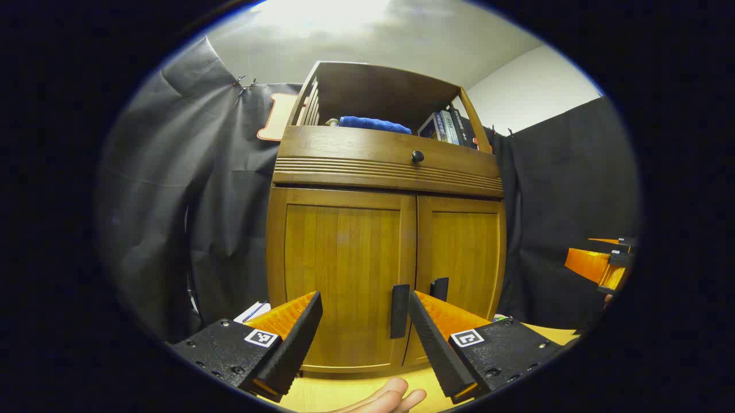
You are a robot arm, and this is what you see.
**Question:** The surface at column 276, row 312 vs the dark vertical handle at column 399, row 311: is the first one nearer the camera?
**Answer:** yes

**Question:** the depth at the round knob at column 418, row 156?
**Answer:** 32.6 centimetres

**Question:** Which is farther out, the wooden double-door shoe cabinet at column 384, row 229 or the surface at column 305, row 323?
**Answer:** the wooden double-door shoe cabinet at column 384, row 229

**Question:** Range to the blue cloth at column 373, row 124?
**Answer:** 37.1 centimetres

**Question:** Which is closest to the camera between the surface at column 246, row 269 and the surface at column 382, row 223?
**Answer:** the surface at column 382, row 223

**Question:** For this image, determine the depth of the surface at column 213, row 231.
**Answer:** 48.0 centimetres

